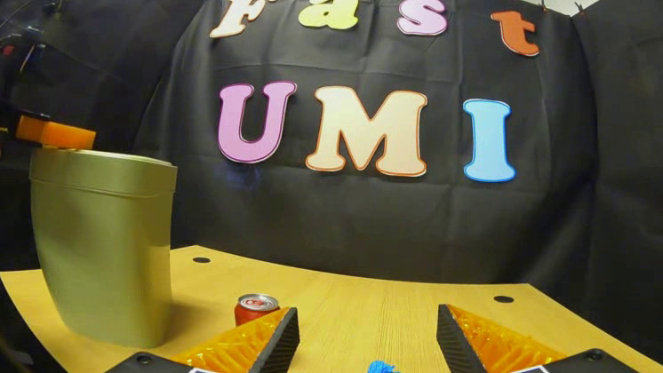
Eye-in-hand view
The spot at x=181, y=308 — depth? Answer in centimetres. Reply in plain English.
The distance from the camera to the spot at x=181, y=308 is 43.4 centimetres.
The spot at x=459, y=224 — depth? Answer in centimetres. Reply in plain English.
The distance from the camera to the spot at x=459, y=224 is 75.9 centimetres.
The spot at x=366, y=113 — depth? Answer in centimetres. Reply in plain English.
The distance from the camera to the spot at x=366, y=113 is 86.0 centimetres.
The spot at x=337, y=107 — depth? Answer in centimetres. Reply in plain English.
The distance from the camera to the spot at x=337, y=107 is 87.3 centimetres.
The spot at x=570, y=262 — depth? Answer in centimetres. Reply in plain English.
The distance from the camera to the spot at x=570, y=262 is 64.0 centimetres.
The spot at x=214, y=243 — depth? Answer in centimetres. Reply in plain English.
The distance from the camera to the spot at x=214, y=243 is 93.1 centimetres.
